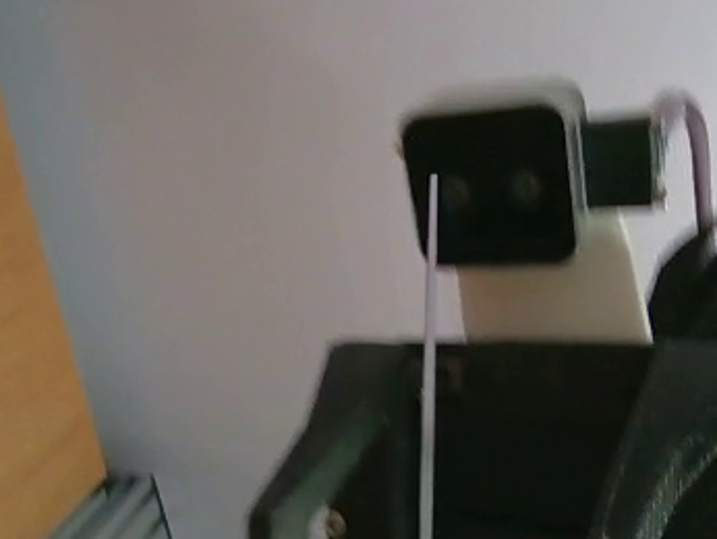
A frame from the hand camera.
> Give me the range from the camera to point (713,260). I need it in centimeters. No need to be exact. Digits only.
26
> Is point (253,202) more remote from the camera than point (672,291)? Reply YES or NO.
YES
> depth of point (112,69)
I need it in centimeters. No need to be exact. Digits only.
64
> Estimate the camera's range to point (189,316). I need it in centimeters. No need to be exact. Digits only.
68
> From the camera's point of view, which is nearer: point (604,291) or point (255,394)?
point (604,291)
